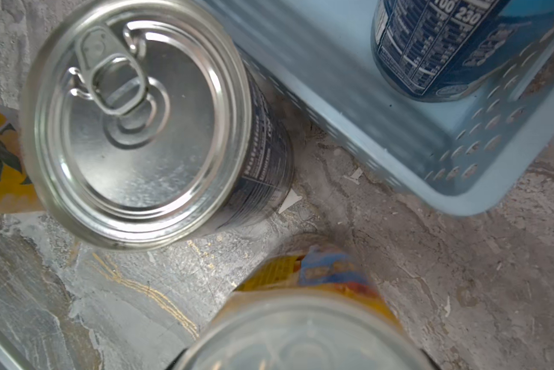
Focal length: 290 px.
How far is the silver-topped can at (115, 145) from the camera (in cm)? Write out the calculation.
Physical size ~ 8.6 cm
Edge pixels: (37, 193), (244, 68)
Apparent size = sqrt((244 - 37)**2 + (193 - 68)**2) = 242 px
Distance = focal length * physical size / apparent size = 290 * 8.6 / 242 = 10.3 cm
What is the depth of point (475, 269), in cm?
19.1
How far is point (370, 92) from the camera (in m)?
0.20
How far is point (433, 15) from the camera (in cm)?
12.2
